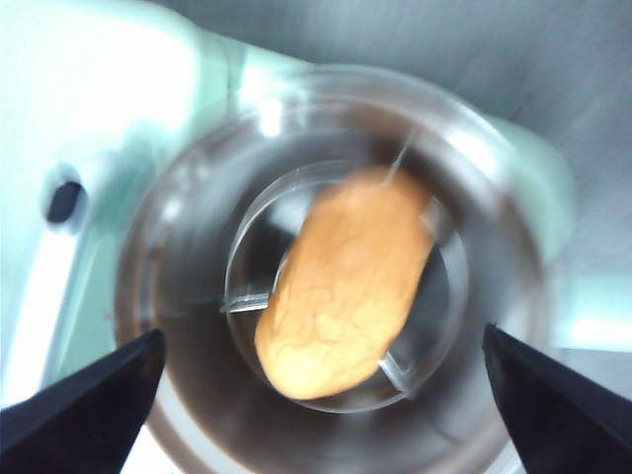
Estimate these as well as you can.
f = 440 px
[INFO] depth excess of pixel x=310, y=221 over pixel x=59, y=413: 12 cm
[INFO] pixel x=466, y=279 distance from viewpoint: 25 cm
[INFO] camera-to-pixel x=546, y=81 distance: 28 cm
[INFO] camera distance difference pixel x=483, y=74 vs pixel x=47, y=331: 9 cm
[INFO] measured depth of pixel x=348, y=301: 19 cm
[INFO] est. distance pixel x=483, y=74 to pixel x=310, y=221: 16 cm
